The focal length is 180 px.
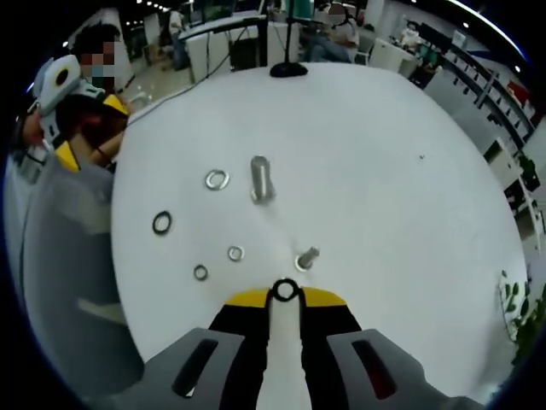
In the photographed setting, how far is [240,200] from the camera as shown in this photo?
0.23 meters

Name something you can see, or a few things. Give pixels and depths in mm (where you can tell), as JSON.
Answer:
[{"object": "small bolt", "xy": [307, 257], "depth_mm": 156}, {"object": "small washer", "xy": [285, 291]}]

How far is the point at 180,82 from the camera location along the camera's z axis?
6.256 feet

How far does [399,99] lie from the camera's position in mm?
415

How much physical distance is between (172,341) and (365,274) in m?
0.25

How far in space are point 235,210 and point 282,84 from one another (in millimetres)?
354

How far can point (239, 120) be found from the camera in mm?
304

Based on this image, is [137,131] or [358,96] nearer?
[137,131]

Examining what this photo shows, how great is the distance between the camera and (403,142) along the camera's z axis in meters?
0.30

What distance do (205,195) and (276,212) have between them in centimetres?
10.0

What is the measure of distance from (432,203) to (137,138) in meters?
0.61

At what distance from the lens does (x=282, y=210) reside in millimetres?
225

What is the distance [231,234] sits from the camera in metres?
0.21

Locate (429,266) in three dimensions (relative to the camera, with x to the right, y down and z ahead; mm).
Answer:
(225, 86, 191)

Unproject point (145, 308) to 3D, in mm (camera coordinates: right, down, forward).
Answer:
(-170, 126, 158)

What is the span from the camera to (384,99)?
0.39 metres

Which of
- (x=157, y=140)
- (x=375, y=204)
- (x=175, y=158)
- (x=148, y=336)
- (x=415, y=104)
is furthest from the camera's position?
(x=415, y=104)

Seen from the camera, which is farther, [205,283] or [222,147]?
[222,147]
